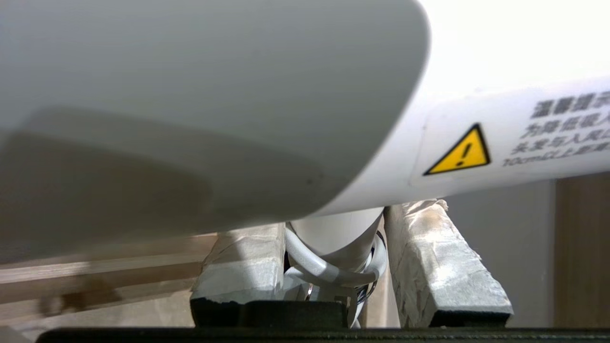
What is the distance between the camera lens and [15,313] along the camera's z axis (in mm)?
325

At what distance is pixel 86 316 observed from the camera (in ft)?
1.18

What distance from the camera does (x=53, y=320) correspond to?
0.34m

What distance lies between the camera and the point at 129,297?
0.39 m
